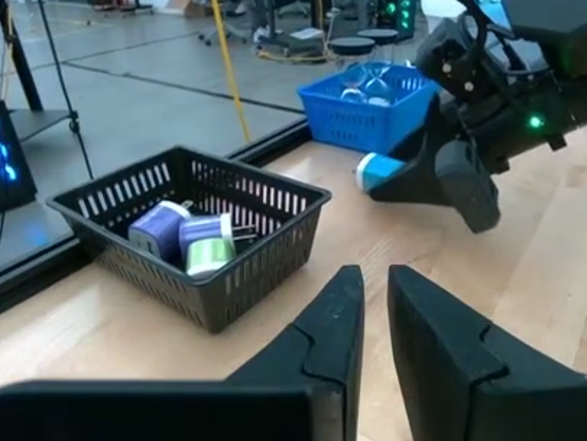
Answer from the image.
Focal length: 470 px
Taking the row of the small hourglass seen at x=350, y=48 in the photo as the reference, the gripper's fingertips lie below it.
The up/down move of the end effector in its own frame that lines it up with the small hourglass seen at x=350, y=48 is 0.04 metres up.
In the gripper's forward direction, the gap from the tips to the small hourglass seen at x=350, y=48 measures 0.40 metres.
